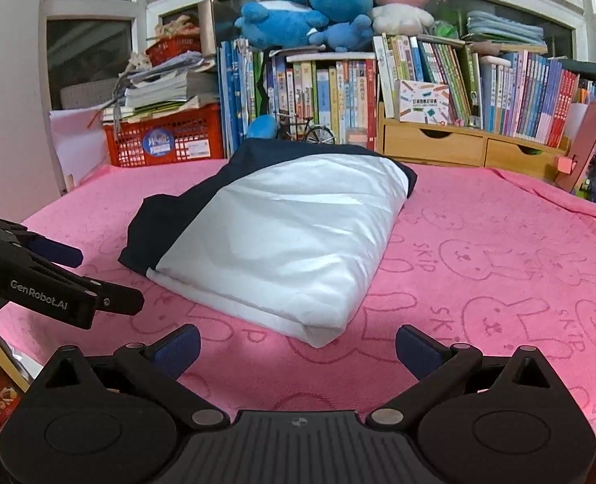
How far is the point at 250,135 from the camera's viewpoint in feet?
2.051

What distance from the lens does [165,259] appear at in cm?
24.8

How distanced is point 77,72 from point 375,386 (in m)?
0.937

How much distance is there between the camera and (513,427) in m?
0.040

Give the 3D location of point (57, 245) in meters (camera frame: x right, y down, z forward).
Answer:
(-0.205, 0.000, 0.204)

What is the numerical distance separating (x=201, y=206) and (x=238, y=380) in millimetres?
177

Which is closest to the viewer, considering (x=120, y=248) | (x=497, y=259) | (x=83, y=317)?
(x=83, y=317)

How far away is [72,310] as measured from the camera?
0.117m

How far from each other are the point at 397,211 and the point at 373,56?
16.59 inches

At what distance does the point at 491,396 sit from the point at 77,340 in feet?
0.875

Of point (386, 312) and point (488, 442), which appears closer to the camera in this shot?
point (488, 442)

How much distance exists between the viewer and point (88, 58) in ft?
1.963

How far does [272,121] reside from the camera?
62.4 cm

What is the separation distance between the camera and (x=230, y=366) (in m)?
0.180

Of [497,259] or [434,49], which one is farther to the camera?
[434,49]

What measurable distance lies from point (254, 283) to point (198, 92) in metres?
0.551

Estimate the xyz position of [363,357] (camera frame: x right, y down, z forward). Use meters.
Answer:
(0.042, 0.073, 0.183)

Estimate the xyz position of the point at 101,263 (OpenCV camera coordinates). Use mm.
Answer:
(-218, 22, 291)

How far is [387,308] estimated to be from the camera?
8.77 inches

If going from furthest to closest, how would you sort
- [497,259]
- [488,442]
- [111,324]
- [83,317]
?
[497,259] > [111,324] > [83,317] > [488,442]

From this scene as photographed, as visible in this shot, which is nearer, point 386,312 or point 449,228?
point 386,312

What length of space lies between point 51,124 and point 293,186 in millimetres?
652

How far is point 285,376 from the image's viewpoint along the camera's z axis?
17.3 centimetres
